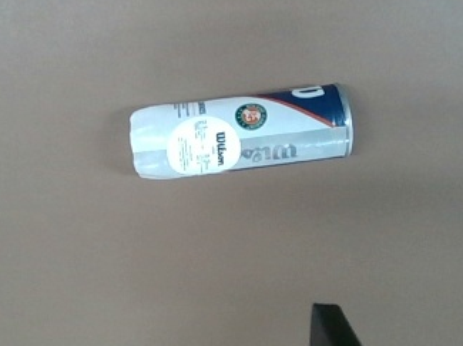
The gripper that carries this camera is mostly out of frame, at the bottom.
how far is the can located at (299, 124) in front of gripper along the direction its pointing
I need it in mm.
~365 mm
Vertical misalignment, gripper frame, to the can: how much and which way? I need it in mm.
33 mm up
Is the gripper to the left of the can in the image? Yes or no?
Yes
